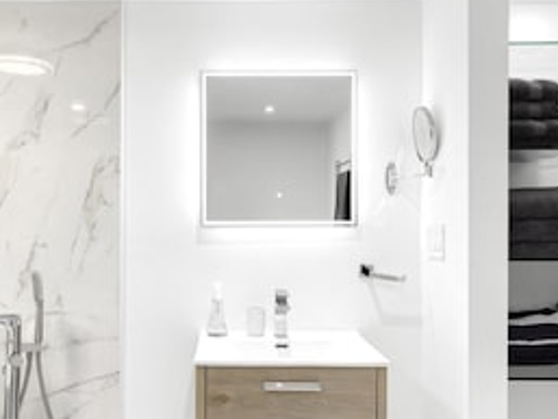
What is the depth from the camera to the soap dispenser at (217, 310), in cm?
259.6
